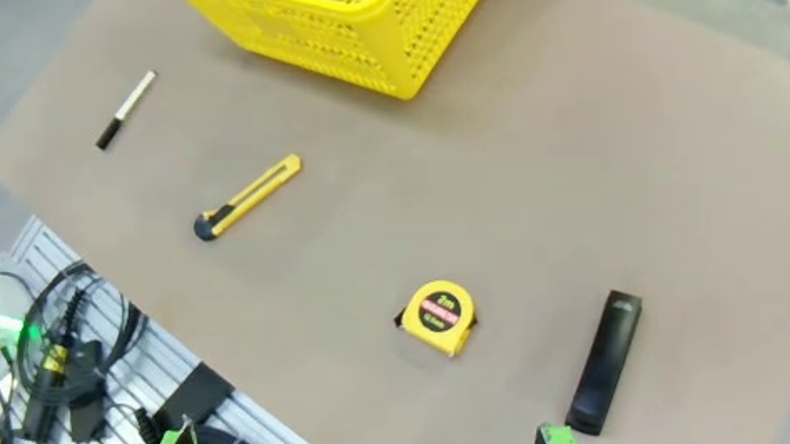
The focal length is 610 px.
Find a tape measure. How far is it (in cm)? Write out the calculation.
Pixel: (438, 316)
Edges: (424, 341), (457, 285)
Size in pixels = √((457 - 424)² + (341 - 285)²) = 65 px
True size ≈ 5.8 cm
Distance from the camera = focal length × true size / size in pixels = 610 × 5.8 / 65 = 54.4 cm
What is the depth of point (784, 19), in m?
1.489
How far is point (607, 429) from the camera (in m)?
0.471
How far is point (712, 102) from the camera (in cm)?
54.1
